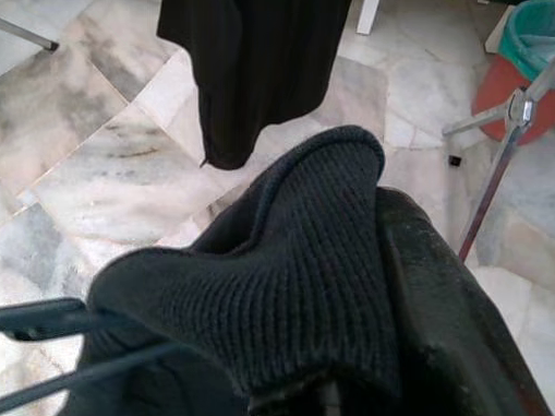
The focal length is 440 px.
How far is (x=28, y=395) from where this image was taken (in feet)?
0.551

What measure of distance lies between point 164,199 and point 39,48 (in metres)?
0.547

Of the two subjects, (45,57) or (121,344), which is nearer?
(121,344)

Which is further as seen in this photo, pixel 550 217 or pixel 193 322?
pixel 550 217

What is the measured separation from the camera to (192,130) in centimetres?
103.2

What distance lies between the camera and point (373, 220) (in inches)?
2.64

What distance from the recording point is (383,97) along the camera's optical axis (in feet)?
3.680

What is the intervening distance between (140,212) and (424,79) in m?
0.799

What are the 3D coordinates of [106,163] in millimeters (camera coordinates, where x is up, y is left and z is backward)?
(99, 375, -969)

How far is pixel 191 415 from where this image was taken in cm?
16.2

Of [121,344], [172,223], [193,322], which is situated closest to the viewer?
[193,322]

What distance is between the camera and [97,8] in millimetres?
1190

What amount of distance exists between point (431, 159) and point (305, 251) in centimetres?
105.2

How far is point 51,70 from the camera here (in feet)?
3.529

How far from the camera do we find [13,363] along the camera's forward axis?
2.560 ft

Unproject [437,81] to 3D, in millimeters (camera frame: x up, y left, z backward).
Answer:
(337, -427, -1156)

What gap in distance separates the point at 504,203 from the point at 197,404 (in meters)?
1.025

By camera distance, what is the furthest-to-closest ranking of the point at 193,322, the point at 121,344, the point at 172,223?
1. the point at 172,223
2. the point at 121,344
3. the point at 193,322

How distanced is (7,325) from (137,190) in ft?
2.833

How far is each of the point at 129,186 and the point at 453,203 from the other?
28.25 inches

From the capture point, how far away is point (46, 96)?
1.038m

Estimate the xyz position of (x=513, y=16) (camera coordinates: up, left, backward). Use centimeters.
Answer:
(41.0, -50.7, -92.6)
